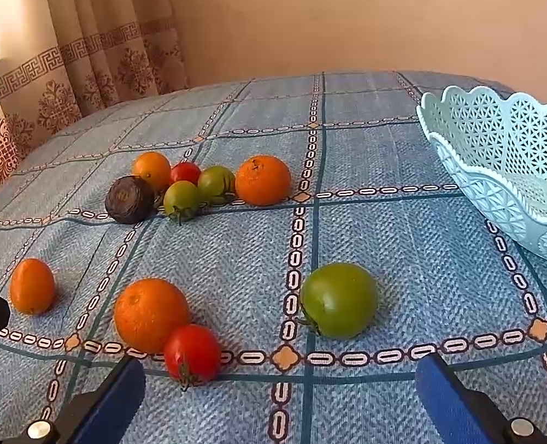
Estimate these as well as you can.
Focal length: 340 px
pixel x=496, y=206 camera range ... 12.9 cm
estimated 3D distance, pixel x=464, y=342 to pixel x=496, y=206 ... 6.5 cm
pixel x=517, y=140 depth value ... 23.0 cm
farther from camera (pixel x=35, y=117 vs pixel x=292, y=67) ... pixel x=292, y=67
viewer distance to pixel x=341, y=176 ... 25.9 cm
